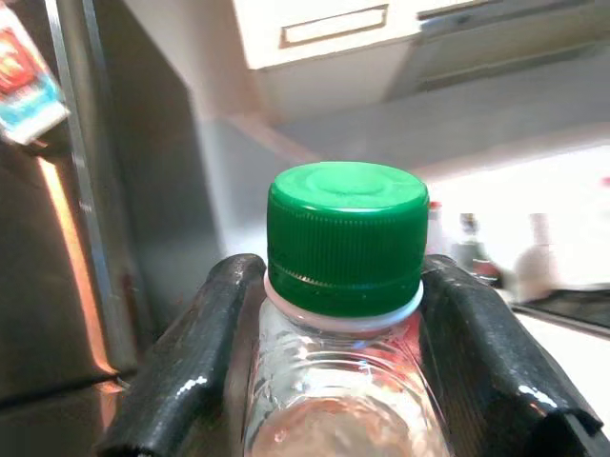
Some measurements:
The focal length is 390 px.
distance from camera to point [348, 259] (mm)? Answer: It's roughly 64 millimetres from the lens.
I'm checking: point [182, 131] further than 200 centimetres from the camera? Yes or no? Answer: no
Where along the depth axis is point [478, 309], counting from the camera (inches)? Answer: I'd estimate 2.6 inches.
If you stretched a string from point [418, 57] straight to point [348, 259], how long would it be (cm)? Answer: Looks like 80.0 centimetres.
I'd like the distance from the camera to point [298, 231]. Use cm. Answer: That's 6.5 centimetres.
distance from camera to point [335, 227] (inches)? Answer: Close to 2.4 inches.
